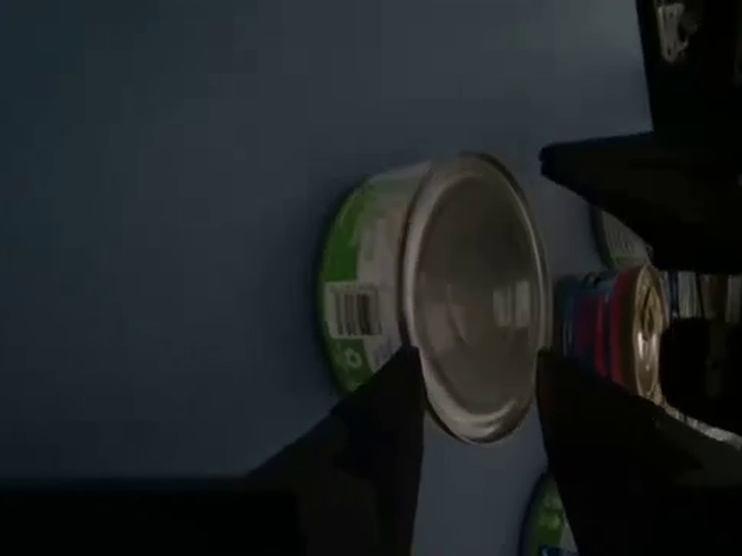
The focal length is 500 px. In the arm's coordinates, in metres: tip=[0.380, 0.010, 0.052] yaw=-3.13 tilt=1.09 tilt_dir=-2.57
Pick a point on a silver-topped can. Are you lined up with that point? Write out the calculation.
Silver-topped can: pixel (435, 294)
Going straight down, the gripper lands at: (297, 366)
Offset right in the image ≈ 0.018 m
Offset up in the image ≈ 0.020 m
Image right, in the arm's axes = (cos(yaw), sin(yaw)) = (cos(-3.13), sin(-3.13)) = (-1.000, -0.012)
Image up, in the arm's axes = (-sin(yaw), cos(yaw)) = (0.012, -1.000)
Move = offset right * image right + offset up * image up = 0.018 * (-1.000, -0.012) + 0.020 * (0.012, -1.000) = (-0.018, -0.020) m
Goal = tip + move = (0.380, 0.010) + (-0.018, -0.020) = (0.362, -0.010) m
Length of the move = sqrt((-0.018)^2 + (-0.020)^2) = 0.027 m
Lined up (within 0.02 m)? 0.027 >= 0.02, so no
